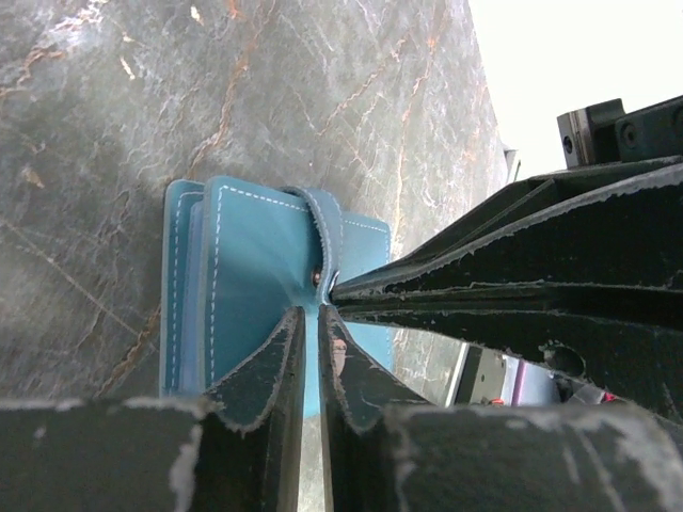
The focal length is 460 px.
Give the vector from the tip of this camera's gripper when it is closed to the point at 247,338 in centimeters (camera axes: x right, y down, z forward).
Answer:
(-1.7, 0.5, -1.8)

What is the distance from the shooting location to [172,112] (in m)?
0.130

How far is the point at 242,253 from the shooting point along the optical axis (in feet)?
0.426

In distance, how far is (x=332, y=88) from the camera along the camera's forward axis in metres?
0.200

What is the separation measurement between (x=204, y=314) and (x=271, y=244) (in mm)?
31

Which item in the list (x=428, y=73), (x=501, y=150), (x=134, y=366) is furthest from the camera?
(x=501, y=150)

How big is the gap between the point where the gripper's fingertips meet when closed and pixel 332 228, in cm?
3.0

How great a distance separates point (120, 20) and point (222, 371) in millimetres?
96

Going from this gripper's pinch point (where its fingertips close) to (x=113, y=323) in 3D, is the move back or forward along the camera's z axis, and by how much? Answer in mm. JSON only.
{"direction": "back", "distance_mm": 35}

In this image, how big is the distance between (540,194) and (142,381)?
12.6 centimetres

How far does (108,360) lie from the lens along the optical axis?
4.44 inches

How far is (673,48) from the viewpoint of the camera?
0.369m

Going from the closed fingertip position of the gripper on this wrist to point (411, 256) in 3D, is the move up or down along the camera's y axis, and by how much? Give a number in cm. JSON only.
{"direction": "up", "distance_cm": 1.9}

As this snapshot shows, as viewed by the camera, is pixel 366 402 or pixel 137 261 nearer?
pixel 366 402

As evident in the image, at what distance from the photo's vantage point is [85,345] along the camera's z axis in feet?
0.354

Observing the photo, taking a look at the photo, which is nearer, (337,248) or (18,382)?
(18,382)

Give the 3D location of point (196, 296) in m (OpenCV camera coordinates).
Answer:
(-0.039, 0.011, 0.123)

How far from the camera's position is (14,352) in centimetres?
9.5

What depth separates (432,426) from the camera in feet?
0.108

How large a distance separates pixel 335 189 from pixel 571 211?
117 millimetres

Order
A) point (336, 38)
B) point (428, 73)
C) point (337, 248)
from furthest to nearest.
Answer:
point (428, 73)
point (336, 38)
point (337, 248)

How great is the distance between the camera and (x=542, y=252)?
105 mm

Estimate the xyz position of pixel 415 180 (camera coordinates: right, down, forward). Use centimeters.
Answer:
(4.3, -4.4, 27.4)

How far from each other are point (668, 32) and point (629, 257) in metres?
0.375

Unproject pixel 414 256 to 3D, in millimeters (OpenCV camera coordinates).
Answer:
(25, 0, 163)

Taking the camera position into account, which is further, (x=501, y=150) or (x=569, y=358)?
(x=501, y=150)
